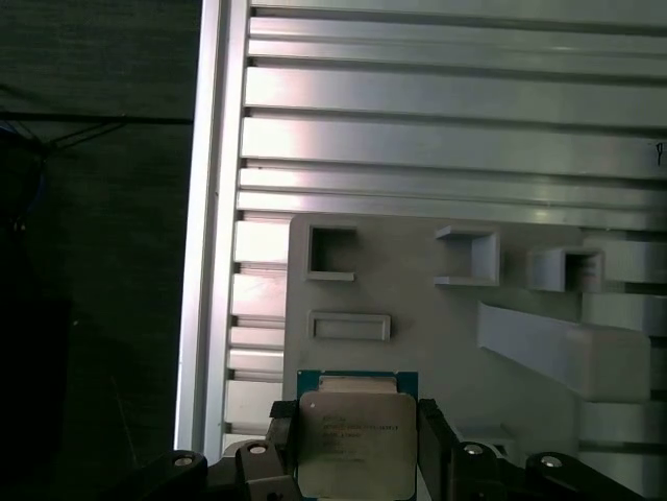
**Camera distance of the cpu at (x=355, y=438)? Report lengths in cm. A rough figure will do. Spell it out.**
Fifteen centimetres

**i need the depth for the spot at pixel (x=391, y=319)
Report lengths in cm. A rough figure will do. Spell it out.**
Thirty centimetres

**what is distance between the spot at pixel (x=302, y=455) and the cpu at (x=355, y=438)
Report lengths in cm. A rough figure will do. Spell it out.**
Two centimetres

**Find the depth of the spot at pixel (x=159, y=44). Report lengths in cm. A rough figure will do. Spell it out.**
One hundred twenty-one centimetres

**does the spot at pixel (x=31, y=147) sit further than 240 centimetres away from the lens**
No

